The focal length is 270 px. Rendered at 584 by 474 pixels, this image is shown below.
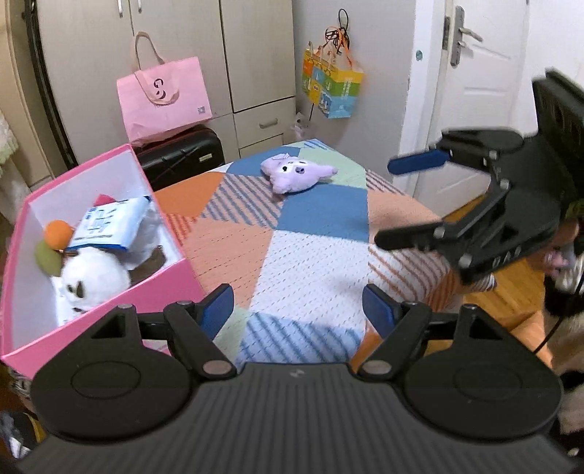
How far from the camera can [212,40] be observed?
2.808ft

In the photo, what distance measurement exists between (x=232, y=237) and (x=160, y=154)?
2.171 ft

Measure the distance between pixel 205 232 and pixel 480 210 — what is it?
1.061 feet

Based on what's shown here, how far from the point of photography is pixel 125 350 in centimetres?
5.7

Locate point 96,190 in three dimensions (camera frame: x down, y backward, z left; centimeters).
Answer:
(-5.4, -33.8, 30.8)

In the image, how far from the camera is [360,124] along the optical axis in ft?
3.195

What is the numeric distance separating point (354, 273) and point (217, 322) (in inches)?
8.46

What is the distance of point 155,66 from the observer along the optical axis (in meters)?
0.753

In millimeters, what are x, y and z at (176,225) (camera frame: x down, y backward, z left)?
(0, -370, 172)

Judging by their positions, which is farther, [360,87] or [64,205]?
[360,87]

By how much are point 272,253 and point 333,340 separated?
0.433ft

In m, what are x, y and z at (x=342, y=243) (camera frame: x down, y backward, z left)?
(0.023, -0.340, -0.059)

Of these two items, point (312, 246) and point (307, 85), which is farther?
point (307, 85)

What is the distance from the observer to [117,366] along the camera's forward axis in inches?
1.96

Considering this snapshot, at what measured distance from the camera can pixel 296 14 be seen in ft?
3.213

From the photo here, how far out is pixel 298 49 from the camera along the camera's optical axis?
108.1 centimetres

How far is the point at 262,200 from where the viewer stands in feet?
1.337

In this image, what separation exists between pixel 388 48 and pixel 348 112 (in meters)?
0.304

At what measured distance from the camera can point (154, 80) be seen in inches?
29.86

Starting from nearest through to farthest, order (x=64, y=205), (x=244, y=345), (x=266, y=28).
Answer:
(x=244, y=345) < (x=64, y=205) < (x=266, y=28)

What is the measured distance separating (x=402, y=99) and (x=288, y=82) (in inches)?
25.05

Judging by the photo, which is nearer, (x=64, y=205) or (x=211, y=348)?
(x=211, y=348)

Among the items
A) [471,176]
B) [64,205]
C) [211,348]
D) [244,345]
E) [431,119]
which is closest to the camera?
[211,348]
